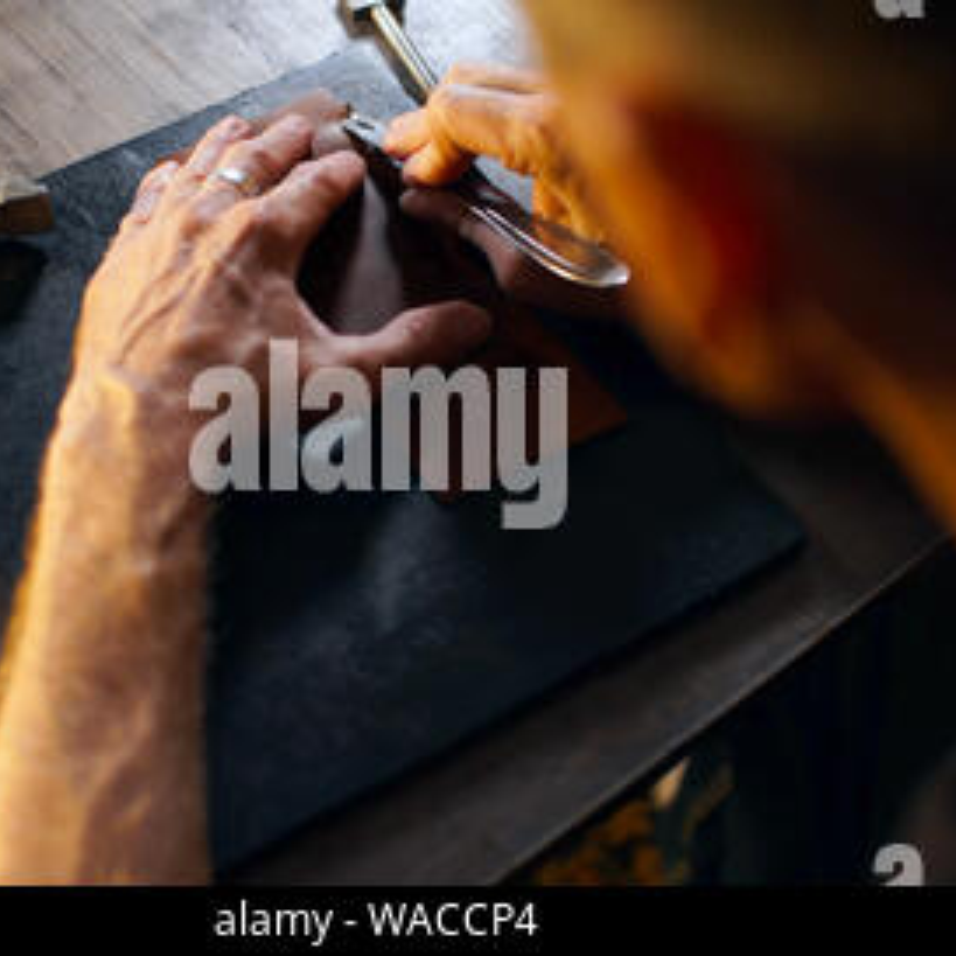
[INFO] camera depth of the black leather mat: 60.4 cm.
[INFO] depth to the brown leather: 69.0 cm.
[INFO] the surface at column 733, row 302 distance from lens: 45.3 cm.
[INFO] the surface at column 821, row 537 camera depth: 61.9 cm.
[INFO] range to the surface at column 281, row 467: 62.9 cm.
